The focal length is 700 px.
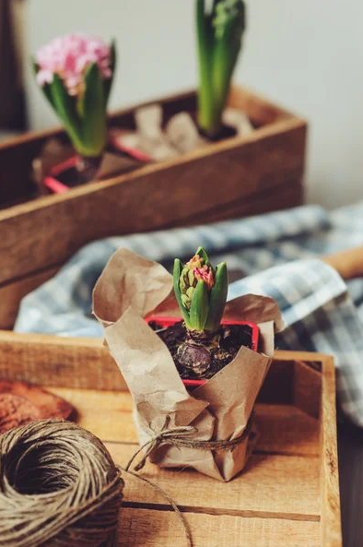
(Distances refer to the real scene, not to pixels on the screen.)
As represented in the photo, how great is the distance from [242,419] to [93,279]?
341 mm

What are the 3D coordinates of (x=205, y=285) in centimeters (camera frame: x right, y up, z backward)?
(2, -1, -59)

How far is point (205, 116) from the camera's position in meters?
1.01

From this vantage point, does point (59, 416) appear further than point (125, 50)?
No

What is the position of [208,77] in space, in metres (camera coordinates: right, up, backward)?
(0.04, 0.27, -0.97)

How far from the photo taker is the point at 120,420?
2.44 feet

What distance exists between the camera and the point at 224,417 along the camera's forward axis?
0.61 m

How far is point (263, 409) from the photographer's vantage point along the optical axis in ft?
2.50

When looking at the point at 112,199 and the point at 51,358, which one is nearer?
the point at 51,358

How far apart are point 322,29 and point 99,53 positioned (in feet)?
1.72

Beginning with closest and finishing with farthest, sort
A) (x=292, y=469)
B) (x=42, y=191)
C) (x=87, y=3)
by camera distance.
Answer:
(x=292, y=469), (x=42, y=191), (x=87, y=3)

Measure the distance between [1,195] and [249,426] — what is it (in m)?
0.55

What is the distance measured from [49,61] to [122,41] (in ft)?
1.92

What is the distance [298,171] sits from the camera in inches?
42.0

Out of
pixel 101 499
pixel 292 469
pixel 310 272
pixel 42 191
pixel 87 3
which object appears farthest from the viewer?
pixel 87 3

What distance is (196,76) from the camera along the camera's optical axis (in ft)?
4.62

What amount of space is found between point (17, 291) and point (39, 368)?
0.14 m

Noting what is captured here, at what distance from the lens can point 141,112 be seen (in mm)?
1053

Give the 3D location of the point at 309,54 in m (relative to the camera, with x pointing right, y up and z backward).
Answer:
(0.23, 0.39, -1.26)

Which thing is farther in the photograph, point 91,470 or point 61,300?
point 61,300

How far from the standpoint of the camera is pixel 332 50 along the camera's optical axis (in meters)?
1.23

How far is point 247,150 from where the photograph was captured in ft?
3.23

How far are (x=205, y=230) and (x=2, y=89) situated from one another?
85cm
